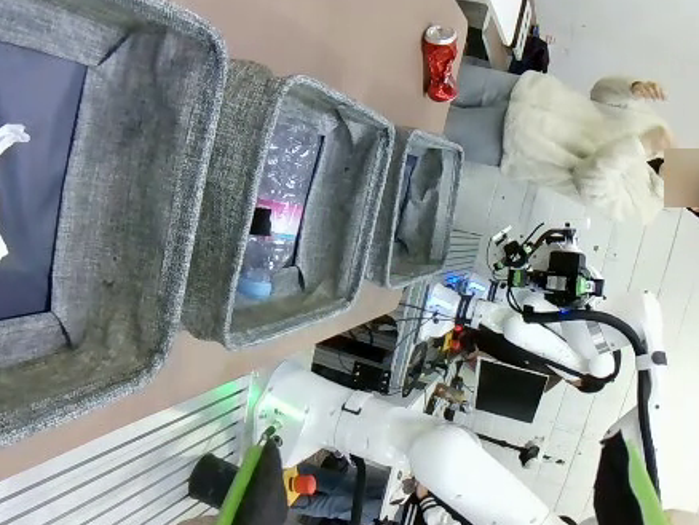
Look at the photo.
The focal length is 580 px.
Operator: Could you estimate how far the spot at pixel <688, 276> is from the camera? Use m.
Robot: Roughly 3.288 m
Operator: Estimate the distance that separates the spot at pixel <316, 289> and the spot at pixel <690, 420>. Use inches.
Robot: Roughly 140.8 in
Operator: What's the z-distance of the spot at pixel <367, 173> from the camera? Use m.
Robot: Roughly 0.665 m
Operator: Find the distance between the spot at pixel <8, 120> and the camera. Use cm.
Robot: Roughly 28.5 cm
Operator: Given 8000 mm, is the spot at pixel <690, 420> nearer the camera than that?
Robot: Yes
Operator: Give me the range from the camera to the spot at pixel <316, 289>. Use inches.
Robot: Roughly 27.1 in
